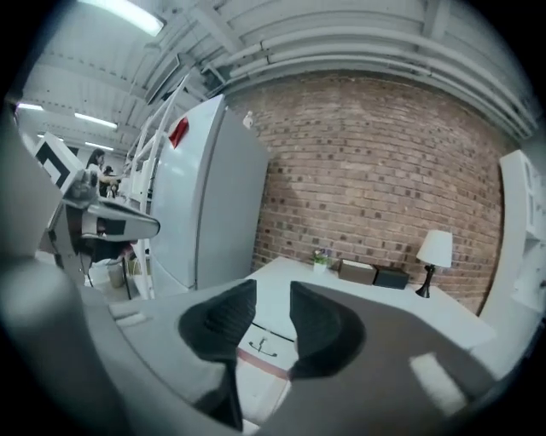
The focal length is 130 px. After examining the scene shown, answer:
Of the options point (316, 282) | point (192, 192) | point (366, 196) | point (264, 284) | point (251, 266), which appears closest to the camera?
point (192, 192)

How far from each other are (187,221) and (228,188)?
0.250m

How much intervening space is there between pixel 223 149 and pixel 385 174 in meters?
0.962

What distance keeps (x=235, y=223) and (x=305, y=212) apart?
0.475m

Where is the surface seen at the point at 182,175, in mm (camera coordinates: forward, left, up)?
(468, 377, 177)

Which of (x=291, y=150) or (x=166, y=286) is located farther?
(x=291, y=150)

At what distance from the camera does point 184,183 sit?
1.505ft

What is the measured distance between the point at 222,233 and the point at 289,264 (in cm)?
46.1

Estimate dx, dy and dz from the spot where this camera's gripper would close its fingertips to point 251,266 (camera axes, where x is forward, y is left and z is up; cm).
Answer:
(93.0, 17.1, -36.0)

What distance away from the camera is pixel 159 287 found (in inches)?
22.95

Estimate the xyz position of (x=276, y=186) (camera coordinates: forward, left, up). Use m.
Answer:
(0.968, -0.033, 0.242)

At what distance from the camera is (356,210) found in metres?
0.740

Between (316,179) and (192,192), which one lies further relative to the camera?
(316,179)

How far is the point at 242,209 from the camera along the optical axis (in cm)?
75.2

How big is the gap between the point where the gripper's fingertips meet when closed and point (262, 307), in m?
0.398

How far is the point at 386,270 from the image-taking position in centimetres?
56.1

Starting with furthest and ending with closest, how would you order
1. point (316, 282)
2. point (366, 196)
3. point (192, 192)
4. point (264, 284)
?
point (366, 196)
point (316, 282)
point (264, 284)
point (192, 192)

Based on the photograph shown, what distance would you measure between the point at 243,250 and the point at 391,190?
41.35 inches

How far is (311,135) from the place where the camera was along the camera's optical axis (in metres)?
0.863

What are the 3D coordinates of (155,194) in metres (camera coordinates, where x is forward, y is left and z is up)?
(0.598, 0.682, 0.136)

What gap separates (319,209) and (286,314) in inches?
25.84

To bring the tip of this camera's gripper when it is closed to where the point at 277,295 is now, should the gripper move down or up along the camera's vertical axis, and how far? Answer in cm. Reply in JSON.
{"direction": "down", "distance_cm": 25.4}

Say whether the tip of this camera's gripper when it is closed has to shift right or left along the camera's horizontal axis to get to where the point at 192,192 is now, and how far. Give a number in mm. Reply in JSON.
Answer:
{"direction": "left", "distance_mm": 293}

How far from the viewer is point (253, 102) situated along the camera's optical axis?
1.112 m

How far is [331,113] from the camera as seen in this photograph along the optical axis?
79.9 cm

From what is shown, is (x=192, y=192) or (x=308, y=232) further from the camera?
(x=308, y=232)

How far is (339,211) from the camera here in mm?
785
